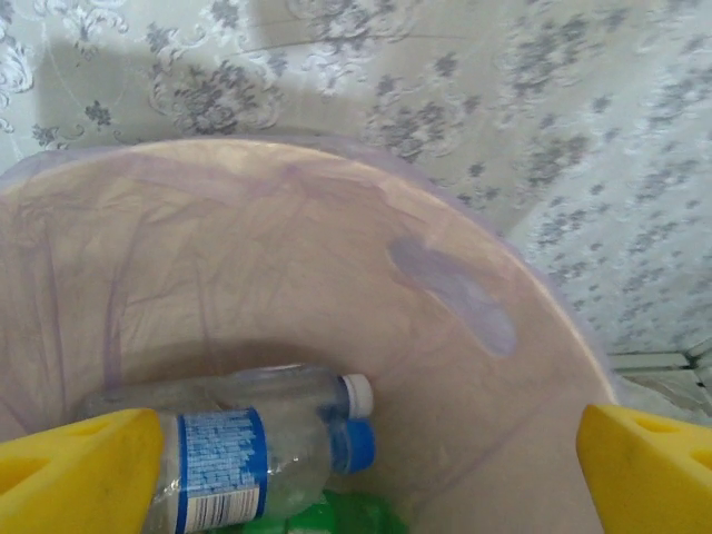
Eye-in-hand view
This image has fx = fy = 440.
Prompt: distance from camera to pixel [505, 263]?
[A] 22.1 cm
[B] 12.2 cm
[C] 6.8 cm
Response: [A]

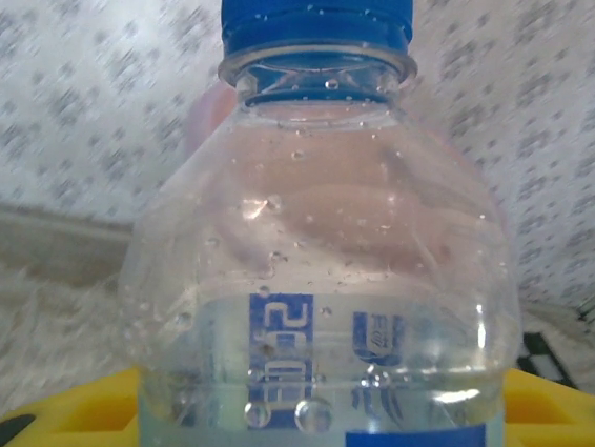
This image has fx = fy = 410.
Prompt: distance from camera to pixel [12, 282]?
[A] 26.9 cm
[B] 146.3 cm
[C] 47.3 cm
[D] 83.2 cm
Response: [C]

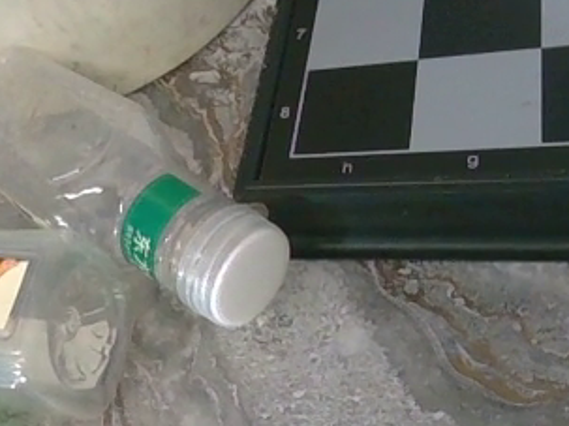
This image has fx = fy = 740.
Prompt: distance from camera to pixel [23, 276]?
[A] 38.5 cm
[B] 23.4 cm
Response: [B]

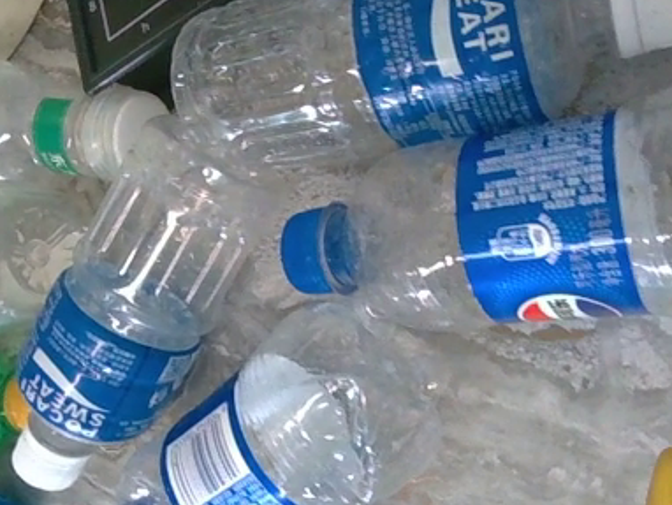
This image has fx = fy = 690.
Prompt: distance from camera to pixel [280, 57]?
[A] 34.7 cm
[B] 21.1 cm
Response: [B]

